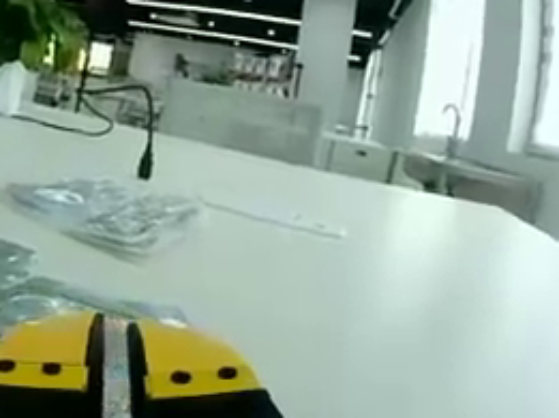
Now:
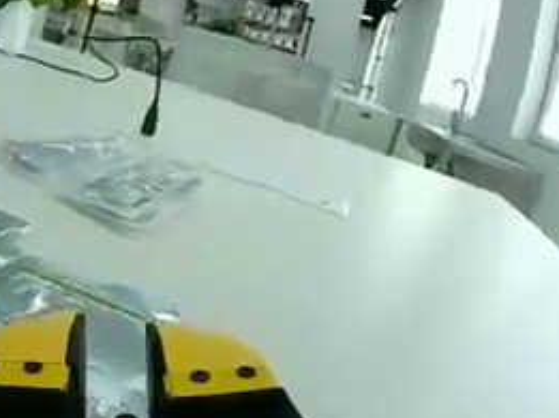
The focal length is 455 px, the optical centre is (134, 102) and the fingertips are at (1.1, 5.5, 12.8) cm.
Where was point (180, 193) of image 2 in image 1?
[179, 223]
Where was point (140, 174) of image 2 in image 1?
[139, 208]
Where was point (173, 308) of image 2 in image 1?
[180, 315]
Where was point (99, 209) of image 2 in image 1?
[102, 238]
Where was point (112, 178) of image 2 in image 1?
[113, 214]
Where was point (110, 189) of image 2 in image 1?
[111, 222]
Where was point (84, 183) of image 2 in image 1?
[86, 218]
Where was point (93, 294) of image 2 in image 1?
[102, 306]
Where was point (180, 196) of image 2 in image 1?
[179, 225]
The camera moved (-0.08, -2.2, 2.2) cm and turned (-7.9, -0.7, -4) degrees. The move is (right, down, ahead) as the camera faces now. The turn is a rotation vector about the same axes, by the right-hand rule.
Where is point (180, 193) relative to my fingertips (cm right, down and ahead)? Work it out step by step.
In image 1: (179, 223)
Lens distortion: small
Corrected for the turn = (179, 223) rotated by (7.9, 0.7, 4) degrees = (177, 161)
Disparity in y = 161 − 193 = -32 px
Pixels from centre = 161 − 102 = 59 px
Depth = (focal length × move down − pixels from centre × move ahead) ÷ disparity = (455 × (-2.2) − 59 × 2.2) ÷ (-32) = (-1001 − 129.8) ÷ (-32) = -1130.8 ÷ (-32) = 35.3 cm
Right of the camera ≈ 3.6 cm
Down from the camera ≈ 7.3 cm
From the fingertips = (right, down, depth) − fingertips = (3.6, 7.3, 35.3) − (1.1, 5.5, 12.8) = (2.5, 1.8, 22.5) cm
Between the fingers? no
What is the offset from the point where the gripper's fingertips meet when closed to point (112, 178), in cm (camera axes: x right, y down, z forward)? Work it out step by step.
In image 1: (113, 214)
Lens distortion: small
Corrected for the turn = (113, 214) rotated by (7.9, 0.7, 4) degrees = (114, 148)
Disparity in y = 148 − 178 = -30 px
Pixels from centre = 148 − 102 = 46 px
Depth = (focal length × move down − pixels from centre × move ahead) ÷ disparity = (455 × (-2.2) − 46 × 2.2) ÷ (-30) = (-1001 − 101.2) ÷ (-30) = -1102.2 ÷ (-30) = 36.7 cm
Right of the camera ≈ -1.8 cm
Down from the camera ≈ 6.3 cm
From the fingertips = (right, down, depth) − fingertips = (-1.8, 6.3, 36.7) − (1.1, 5.5, 12.8) = (-2.9, 0.8, 23.9) cm
Between the fingers? no
